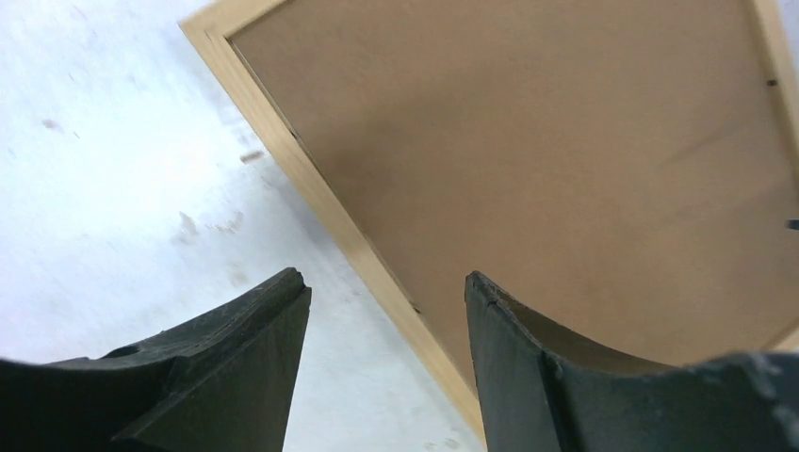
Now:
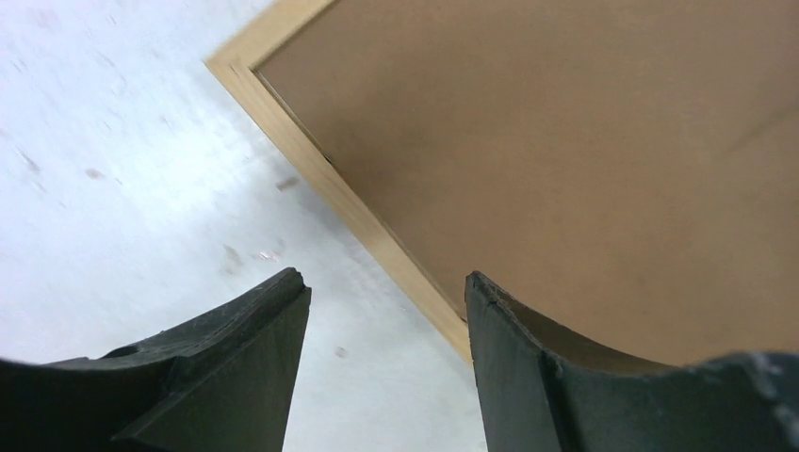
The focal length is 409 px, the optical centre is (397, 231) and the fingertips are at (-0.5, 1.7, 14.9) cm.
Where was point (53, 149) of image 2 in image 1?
[10, 93]
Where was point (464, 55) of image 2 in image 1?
[433, 51]
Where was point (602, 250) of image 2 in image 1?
[556, 255]
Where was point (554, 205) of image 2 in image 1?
[513, 210]
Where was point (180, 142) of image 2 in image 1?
[148, 103]
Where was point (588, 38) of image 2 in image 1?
[548, 50]
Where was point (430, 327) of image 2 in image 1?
[397, 335]
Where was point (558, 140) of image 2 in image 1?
[518, 145]
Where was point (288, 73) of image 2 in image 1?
[264, 48]
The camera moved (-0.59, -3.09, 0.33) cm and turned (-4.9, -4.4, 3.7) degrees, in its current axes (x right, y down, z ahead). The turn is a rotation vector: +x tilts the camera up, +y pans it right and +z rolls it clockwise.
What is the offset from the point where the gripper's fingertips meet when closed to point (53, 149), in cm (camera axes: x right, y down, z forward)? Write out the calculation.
In image 1: (10, 93)
Lens distortion: small
With the camera's turn undone = (10, 93) rotated by (4.9, 4.4, -3.7) degrees = (47, 87)
Disparity in y = 87 − 149 = -62 px
Pixels from centre = 87 − 231 = -144 px
Depth = (focal length × move down − pixels from centre × move ahead) / disparity = (409 × (-3.09) − (-144) × 0.33) / (-62) = (-1263.81 − (-47.52)) / (-62) = -1216.29 / (-62) = 19.6 cm
Right of the camera ≈ -16.8 cm
Down from the camera ≈ -4.0 cm
From the fingertips = (right, down, depth) − fingertips = (-16.8, -4.0, 19.6) − (-0.5, 1.7, 14.9) = (-16.3, -5.7, 4.7) cm
Would closing now pinch that exact spot? no
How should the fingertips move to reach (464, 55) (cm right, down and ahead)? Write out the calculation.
In image 1: (433, 51)
Lens distortion: small
With the camera's turn undone = (433, 51) rotated by (4.9, 4.4, -3.7) degrees = (454, 3)
Disparity in y = 3 − 55 = -52 px
Pixels from centre = 3 − 231 = -228 px
Depth = (focal length × move down − pixels from centre × move ahead) / disparity = (409 × (-3.09) − (-228) × 0.33) / (-52) = (-1263.81 − (-75.24)) / (-52) = -1188.57 / (-52) = 22.9 cm
Right of the camera = (x − centre x) × depth / focal length = (464 − 397) × 22.9 / 409 = 3.8 cm
Down from the camera = (y − centre y) × depth / focal length = (55 − 231) × 22.9 / 409 = -9.9 cm
From the fingertips = (right, down, depth) − fingertips = (3.8, -9.9, 22.9) − (-0.5, 1.7, 14.9) = (4.3, -11.6, 8.0) cm
Would closing now pinch that exact spot? no
